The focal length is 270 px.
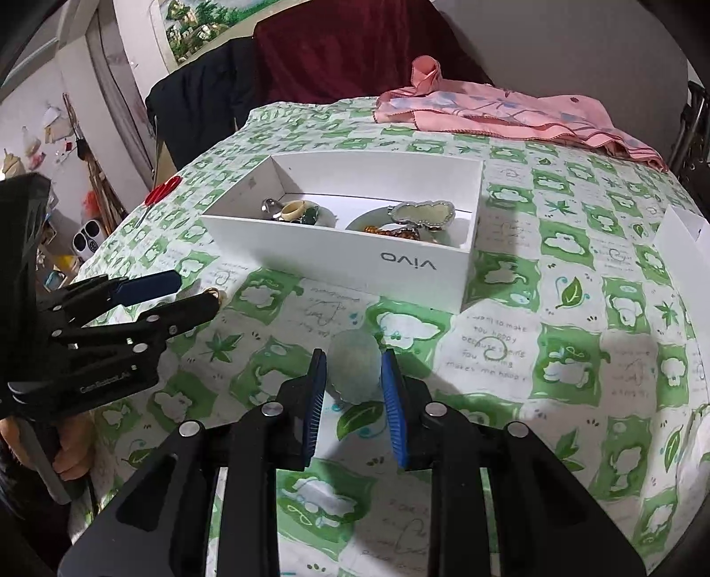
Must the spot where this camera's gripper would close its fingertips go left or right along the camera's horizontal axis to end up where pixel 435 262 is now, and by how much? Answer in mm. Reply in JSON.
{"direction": "right", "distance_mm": 35}

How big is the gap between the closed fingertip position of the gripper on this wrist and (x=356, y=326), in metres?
0.024

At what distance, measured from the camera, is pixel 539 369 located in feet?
0.344

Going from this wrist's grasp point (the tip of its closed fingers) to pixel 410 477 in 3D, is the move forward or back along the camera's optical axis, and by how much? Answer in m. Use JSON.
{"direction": "back", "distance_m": 0.039}

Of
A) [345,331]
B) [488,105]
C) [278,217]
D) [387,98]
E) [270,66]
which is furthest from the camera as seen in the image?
[270,66]

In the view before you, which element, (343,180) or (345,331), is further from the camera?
(343,180)

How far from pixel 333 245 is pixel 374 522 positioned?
0.427 feet

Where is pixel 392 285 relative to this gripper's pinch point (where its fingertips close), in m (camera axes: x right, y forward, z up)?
(0.020, 0.012, 0.040)

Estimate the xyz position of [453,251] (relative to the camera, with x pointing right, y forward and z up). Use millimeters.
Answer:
(41, 107, 17)

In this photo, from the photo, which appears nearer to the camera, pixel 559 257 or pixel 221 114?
pixel 559 257

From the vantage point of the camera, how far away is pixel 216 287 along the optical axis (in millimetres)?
186

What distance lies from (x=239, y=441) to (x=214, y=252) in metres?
0.195

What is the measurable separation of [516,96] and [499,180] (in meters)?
0.477

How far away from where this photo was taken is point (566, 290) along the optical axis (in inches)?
4.99

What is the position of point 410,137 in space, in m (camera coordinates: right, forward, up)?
(0.072, 0.298, 0.193)

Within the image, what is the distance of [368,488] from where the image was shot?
9.0 cm

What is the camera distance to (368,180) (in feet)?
0.670

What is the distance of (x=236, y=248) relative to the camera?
0.187 metres

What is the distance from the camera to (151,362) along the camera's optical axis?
0.092 metres

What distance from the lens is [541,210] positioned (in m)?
0.174

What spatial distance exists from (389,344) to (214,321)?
11.5 centimetres

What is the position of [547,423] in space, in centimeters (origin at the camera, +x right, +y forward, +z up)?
(8.6, 8.8, -5.8)

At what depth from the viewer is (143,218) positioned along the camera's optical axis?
0.338 m

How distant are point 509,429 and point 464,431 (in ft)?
0.048

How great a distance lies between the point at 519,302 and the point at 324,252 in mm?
111

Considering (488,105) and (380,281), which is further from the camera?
(488,105)

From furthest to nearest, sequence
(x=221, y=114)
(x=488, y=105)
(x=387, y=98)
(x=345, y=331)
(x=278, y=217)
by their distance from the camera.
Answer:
1. (x=221, y=114)
2. (x=387, y=98)
3. (x=488, y=105)
4. (x=278, y=217)
5. (x=345, y=331)
